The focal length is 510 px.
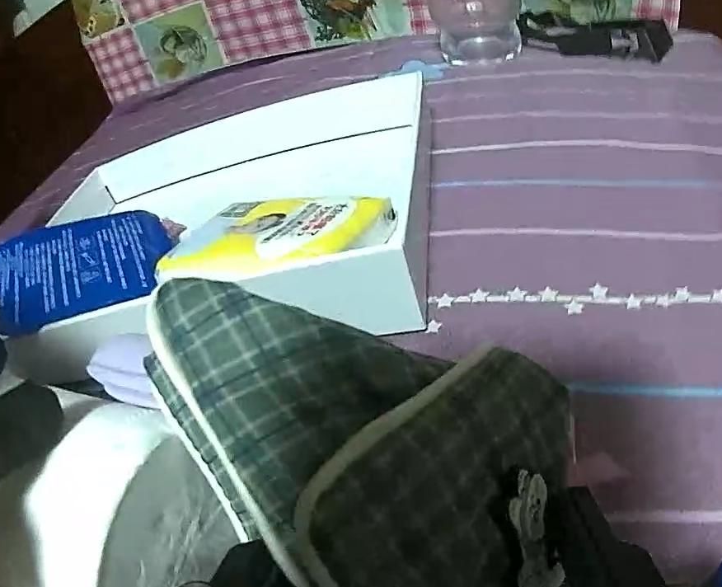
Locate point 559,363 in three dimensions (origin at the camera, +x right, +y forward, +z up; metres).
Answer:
(0.067, 0.162, -0.023)

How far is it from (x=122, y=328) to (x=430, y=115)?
0.230 m

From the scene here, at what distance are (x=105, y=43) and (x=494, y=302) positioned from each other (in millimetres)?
723

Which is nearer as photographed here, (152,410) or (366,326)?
(152,410)

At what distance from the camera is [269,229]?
226 mm

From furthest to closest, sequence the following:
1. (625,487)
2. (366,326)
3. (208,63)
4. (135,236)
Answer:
(208,63)
(135,236)
(366,326)
(625,487)

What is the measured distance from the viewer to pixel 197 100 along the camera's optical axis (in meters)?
0.588

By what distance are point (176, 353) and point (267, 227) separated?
0.139 m

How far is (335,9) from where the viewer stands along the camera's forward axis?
53.6 centimetres

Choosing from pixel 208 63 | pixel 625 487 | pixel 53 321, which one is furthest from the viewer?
pixel 208 63

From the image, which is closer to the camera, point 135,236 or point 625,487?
point 625,487

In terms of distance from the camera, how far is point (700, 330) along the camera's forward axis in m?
0.153

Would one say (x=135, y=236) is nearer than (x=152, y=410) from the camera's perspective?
No

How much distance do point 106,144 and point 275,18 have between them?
0.892 feet

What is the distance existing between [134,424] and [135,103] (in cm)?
71.8

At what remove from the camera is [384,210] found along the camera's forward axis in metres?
0.225

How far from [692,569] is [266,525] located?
4.36 inches

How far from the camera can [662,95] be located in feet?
0.978

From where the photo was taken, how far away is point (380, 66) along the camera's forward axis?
0.466m

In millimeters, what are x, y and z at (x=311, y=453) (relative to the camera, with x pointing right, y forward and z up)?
(-9, 86, -28)

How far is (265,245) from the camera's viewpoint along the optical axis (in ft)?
0.691

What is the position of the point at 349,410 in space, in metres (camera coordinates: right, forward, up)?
(-0.002, 0.095, -0.022)

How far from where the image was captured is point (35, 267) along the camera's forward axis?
0.792 ft
